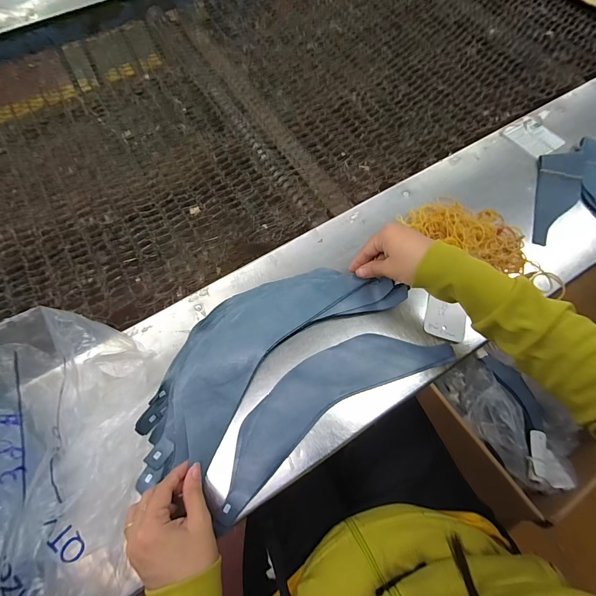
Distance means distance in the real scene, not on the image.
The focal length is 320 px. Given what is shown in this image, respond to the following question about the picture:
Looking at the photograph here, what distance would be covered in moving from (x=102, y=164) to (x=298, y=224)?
375 millimetres

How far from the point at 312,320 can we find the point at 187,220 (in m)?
0.28

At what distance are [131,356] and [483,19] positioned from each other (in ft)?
3.29

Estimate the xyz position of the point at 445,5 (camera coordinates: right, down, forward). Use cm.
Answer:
(34.7, -68.7, 75.8)

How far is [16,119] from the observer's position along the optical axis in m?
0.62

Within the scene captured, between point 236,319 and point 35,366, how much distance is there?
0.21 meters

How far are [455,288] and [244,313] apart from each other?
0.780 ft

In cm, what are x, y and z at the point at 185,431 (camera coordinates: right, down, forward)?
(-12.4, 14.8, 35.9)

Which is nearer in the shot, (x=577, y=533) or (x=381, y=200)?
(x=381, y=200)

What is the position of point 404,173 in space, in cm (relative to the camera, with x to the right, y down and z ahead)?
(18.6, -21.7, 56.1)

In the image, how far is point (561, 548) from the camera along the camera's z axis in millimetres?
972

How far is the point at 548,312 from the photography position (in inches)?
11.55

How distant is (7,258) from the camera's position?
0.50 metres

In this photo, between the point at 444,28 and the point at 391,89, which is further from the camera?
the point at 444,28

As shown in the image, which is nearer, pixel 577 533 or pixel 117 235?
pixel 117 235

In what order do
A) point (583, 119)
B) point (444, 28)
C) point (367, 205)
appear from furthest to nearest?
1. point (444, 28)
2. point (583, 119)
3. point (367, 205)

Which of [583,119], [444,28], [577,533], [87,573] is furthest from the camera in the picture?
[577,533]

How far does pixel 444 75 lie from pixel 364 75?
0.17m

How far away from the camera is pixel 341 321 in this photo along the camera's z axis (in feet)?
1.38

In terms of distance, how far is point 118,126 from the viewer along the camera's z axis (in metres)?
0.60

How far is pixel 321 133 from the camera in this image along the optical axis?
1.971 feet

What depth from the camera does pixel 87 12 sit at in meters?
0.75

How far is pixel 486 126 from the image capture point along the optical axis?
603 millimetres
